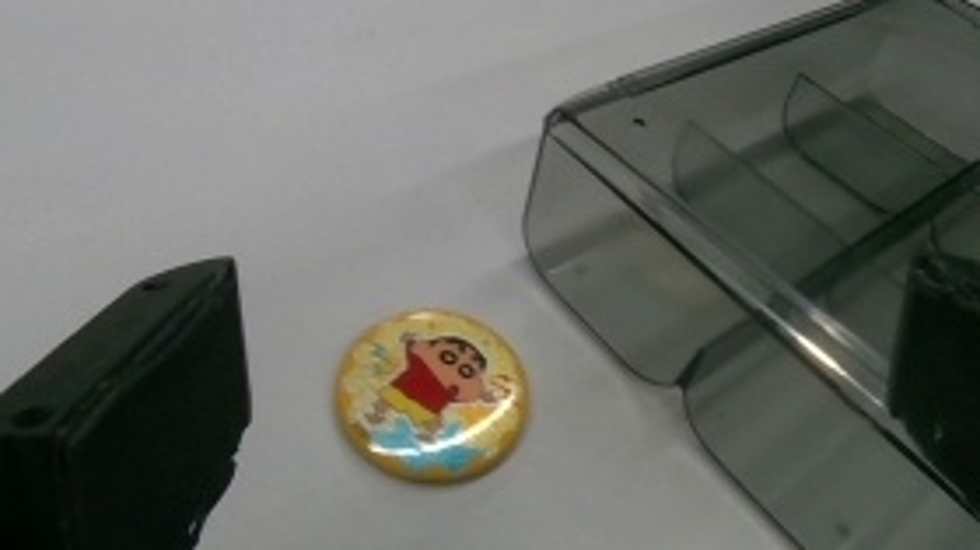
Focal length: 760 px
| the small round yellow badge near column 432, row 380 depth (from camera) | 17 centimeters |
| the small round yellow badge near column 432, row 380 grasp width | 4 centimeters |
